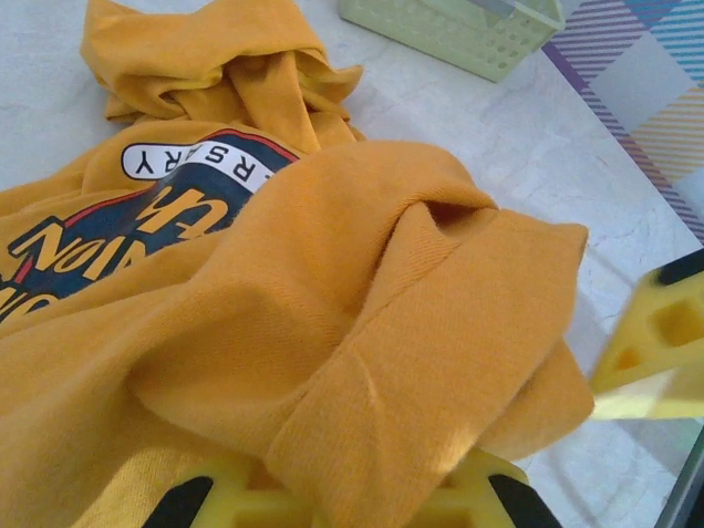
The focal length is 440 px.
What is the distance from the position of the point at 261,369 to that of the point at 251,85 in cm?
20.5

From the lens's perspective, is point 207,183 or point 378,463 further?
point 207,183

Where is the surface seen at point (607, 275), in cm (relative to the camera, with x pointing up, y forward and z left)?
(-1.0, 40.5, -23.7)

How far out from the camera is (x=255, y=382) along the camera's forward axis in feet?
0.26

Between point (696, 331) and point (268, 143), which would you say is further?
point (268, 143)

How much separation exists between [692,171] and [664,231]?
0.13 meters

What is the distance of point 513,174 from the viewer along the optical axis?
411 millimetres

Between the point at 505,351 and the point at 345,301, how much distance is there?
0.03 m

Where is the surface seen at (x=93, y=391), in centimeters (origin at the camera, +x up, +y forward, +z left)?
(-2.3, 7.7, 4.6)

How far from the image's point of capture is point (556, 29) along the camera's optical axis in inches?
15.81

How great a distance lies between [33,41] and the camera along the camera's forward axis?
26.4cm

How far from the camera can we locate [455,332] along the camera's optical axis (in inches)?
2.71

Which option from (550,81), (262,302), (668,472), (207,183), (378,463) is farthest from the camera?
(550,81)

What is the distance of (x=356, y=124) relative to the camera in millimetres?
352

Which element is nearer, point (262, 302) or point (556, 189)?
point (262, 302)

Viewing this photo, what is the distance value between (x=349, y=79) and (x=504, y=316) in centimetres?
26.1

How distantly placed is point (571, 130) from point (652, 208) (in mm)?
128

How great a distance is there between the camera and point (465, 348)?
0.07 m

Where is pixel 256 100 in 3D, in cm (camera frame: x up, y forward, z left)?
(9.1, 24.0, 5.3)

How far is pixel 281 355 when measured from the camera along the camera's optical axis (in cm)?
8.0

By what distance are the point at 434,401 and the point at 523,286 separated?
0.097ft

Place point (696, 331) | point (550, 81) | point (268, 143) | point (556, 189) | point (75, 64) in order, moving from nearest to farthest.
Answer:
point (696, 331)
point (268, 143)
point (75, 64)
point (556, 189)
point (550, 81)

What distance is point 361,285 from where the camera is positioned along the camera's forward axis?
87 millimetres
